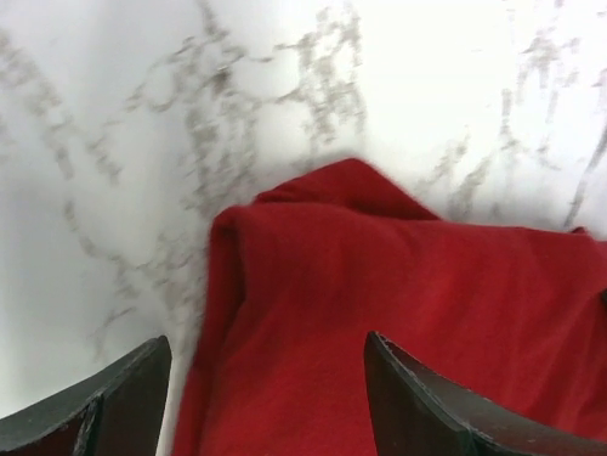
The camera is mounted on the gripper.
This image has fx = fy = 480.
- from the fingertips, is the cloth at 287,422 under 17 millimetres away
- no
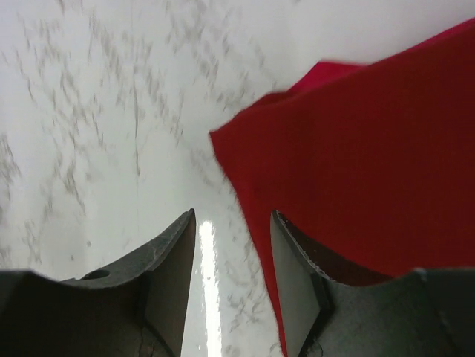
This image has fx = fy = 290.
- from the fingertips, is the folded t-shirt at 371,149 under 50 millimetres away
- no
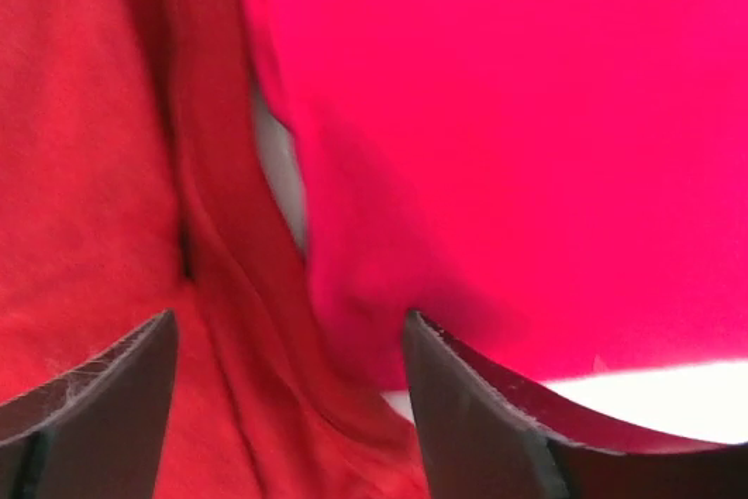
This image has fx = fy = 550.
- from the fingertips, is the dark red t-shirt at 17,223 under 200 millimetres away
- yes
